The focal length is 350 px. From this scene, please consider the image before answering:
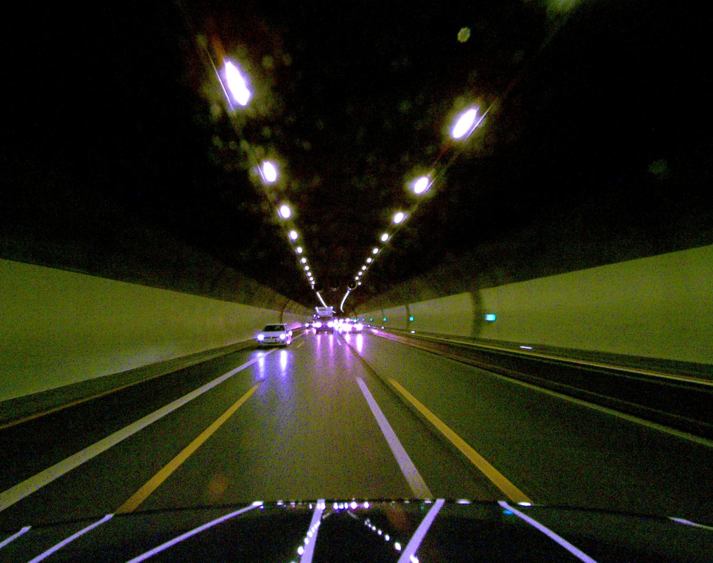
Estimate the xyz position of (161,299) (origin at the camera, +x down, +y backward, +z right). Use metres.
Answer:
(0.74, -13.87, -8.11)

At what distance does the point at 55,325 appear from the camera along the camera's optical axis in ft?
27.2

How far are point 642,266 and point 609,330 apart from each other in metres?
2.50

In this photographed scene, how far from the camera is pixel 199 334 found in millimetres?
18119

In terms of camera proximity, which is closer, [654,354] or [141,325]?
[654,354]

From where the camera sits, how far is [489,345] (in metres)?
18.4

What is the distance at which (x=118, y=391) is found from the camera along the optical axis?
8.13 metres

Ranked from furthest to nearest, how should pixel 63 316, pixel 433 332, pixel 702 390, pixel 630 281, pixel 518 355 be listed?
pixel 433 332 → pixel 518 355 → pixel 630 281 → pixel 63 316 → pixel 702 390

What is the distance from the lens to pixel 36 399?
7116mm

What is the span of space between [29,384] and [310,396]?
21.2ft

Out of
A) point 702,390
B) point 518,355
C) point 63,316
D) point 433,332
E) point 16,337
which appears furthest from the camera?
point 433,332

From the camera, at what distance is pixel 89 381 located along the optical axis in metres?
8.97

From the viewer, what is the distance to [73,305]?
8.91 m

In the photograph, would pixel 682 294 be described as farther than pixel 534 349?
No

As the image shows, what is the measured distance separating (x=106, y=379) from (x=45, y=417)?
174 inches

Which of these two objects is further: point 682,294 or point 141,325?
point 141,325

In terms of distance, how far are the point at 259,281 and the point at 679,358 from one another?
80.4 feet

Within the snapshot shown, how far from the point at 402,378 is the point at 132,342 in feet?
31.0

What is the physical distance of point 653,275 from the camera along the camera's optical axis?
11.5 metres

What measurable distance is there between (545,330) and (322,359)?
10083 millimetres

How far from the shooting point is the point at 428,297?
112ft

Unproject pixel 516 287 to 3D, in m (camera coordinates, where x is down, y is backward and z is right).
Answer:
(0.42, -18.98, 8.00)

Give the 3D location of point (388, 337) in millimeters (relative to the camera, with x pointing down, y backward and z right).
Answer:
(4145, -25906, 2236)
